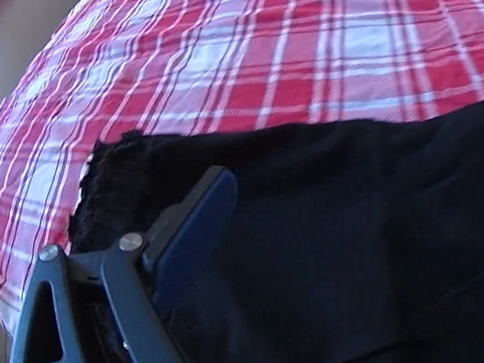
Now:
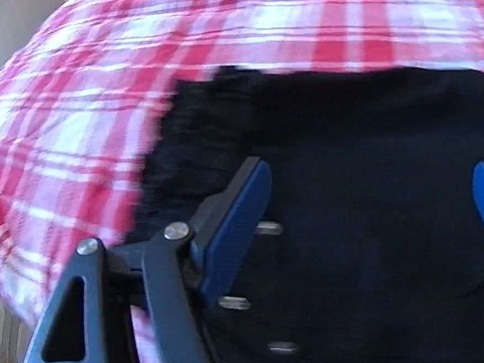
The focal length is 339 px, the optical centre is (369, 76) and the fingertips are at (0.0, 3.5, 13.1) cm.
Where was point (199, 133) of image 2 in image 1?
[106, 198]
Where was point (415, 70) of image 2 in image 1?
[304, 124]
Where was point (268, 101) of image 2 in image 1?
[162, 166]
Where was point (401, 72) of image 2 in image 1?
[291, 127]
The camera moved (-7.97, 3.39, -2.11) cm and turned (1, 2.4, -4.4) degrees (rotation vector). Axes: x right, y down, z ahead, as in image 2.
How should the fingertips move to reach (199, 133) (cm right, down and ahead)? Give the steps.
In image 1: (106, 198)
Lens distortion: too large to triangulate
Depth by eye ≈ 16.3 cm
Right of the camera ≈ -9.1 cm
Down from the camera ≈ 3.1 cm
From the fingertips = (right, down, depth) - fingertips = (-9.1, 3.1, 16.3) - (0.0, 3.5, 13.1) = (-9.1, -0.4, 3.2) cm
Between the fingers? no
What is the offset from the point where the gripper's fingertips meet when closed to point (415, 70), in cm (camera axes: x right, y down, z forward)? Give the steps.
In image 1: (304, 124)
Lens distortion: small
Corrected for the turn = (304, 124) rotated by (-1, -2.4, 4.4) degrees = (285, 125)
Shift in x = 285 - 415 = -130 px
Pixels from centre = 285 - 369 = -84 px
Depth = (focal length × move right - pixels from centre × move ahead) / shift = (339 × (-7.97) - (-84) × (-2.11)) / (-130) = (-2701.83 - 177.24) / (-130) = -2879.07 / (-130) = 22.1 cm
Right of the camera = (x - centre x) × depth / focal length = (415 - 369) × 22.1 / 339 = 3.0 cm
Down from the camera = (y - centre y) × depth / focal length = (70 - 76) × 22.1 / 339 = -0.4 cm
From the fingertips = (right, down, depth) - fingertips = (3.0, -0.4, 22.1) - (0.0, 3.5, 13.1) = (3.0, -3.9, 9.0) cm
Between the fingers? no
